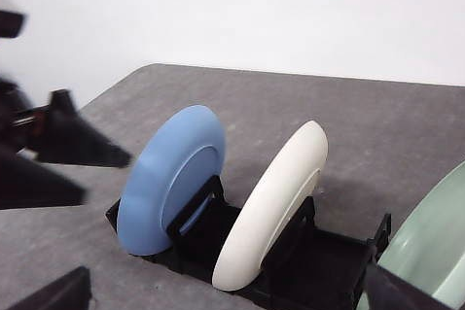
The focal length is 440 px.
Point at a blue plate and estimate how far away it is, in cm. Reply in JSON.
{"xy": [184, 154], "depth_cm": 47.4}
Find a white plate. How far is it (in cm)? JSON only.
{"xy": [288, 181], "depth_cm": 35.6}
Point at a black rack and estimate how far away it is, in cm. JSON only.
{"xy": [309, 280], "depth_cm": 48.6}
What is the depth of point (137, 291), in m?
0.547
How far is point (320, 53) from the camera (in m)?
0.820
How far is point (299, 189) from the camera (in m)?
0.376
